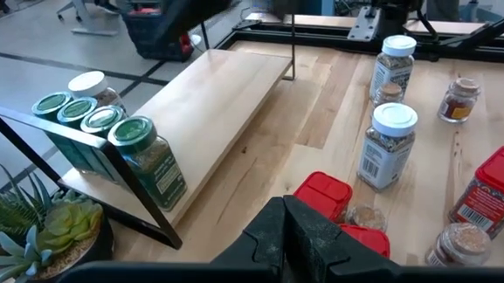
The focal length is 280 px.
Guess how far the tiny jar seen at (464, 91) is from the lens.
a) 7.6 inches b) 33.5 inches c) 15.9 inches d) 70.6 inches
c)
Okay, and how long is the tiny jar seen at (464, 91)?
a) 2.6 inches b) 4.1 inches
a)
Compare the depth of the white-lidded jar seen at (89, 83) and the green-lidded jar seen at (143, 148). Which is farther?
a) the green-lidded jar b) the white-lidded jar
b)
